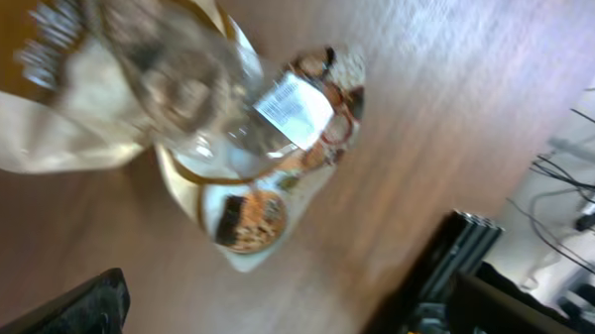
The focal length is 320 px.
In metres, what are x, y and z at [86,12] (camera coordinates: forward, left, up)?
(0.149, 0.101, 0.074)

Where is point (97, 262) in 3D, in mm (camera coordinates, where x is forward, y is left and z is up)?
(237, 151, -72)

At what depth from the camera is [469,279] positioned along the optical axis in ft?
0.28

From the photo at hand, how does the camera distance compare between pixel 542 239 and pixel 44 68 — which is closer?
pixel 44 68

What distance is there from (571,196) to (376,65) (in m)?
2.15

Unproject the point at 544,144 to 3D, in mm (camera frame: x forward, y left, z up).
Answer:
(325, -246, 23)

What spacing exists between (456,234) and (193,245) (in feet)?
0.83

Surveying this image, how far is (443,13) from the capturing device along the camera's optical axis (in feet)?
0.75

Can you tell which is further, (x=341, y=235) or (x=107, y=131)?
(x=341, y=235)

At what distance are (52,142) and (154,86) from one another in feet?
0.19

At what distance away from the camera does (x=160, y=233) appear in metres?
0.24

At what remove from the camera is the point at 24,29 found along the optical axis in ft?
0.48

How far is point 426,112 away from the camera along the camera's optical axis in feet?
0.87

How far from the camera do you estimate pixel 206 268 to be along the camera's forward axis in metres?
0.27

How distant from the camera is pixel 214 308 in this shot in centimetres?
29.5

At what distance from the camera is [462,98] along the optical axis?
26.8cm

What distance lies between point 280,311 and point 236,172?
0.19 m

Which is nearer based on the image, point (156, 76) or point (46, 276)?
point (156, 76)

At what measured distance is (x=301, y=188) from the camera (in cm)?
19.3

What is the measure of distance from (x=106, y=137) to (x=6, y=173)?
0.10m

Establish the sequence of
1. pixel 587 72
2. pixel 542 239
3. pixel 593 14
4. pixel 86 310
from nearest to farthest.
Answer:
pixel 86 310 < pixel 593 14 < pixel 587 72 < pixel 542 239

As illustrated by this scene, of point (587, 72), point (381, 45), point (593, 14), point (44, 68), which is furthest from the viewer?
point (587, 72)

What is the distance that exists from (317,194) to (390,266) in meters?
0.14
